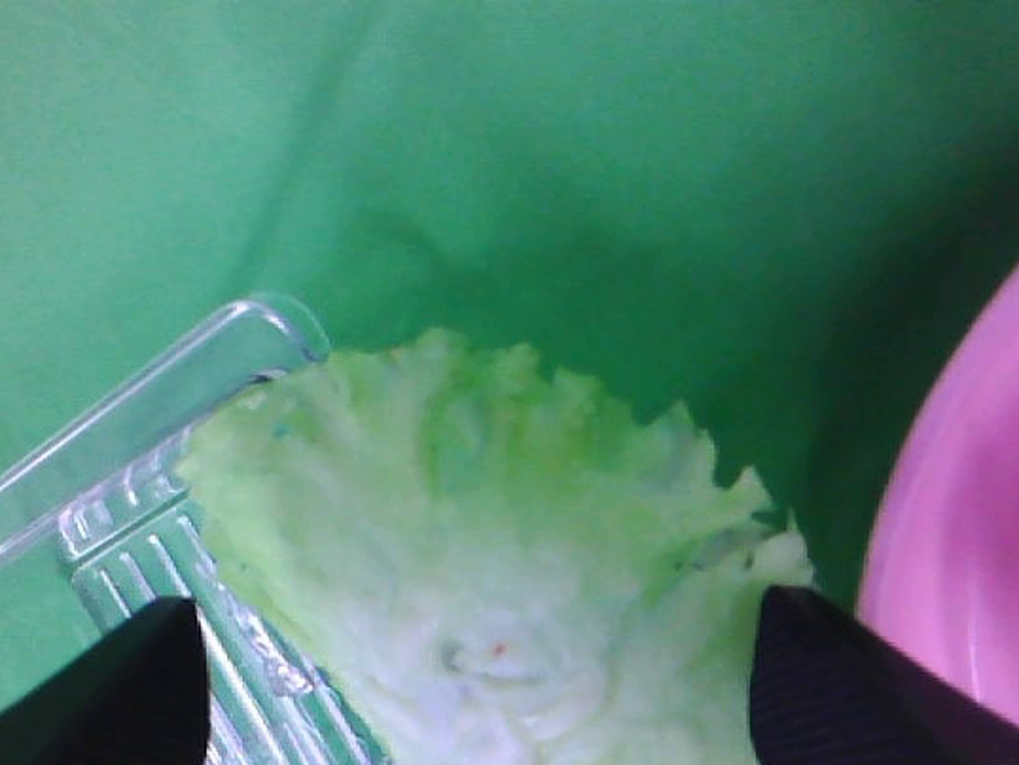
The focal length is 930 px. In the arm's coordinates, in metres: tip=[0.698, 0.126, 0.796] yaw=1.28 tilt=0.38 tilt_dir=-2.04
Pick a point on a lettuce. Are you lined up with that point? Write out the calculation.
Lettuce: pixel (442, 493)
Going straight down, the gripper lands at: (504, 618)
Gap right in the image ≈ -0.010 m
Gap up in the image ≈ 0.017 m
Image right, in the arm's axes = (cos(yaw), sin(yaw)) = (cos(1.28), sin(1.28)) = (0.287, 0.958)
Image up, in the arm's axes = (-sin(yaw), cos(yaw)) = (-0.958, 0.287)
Move = gap right × image right + gap up × image up = -0.010 × (0.287, 0.958) + 0.017 × (-0.958, 0.287) = (-0.019, -0.005) m
Goal = tip + move = (0.698, 0.126) + (-0.019, -0.005) = (0.679, 0.121) m
Distance to move = √((-0.019)² + (-0.005)²) = 0.01965 m
Lined up (within 0.02 m)? 0.01965 < 0.02, so yes
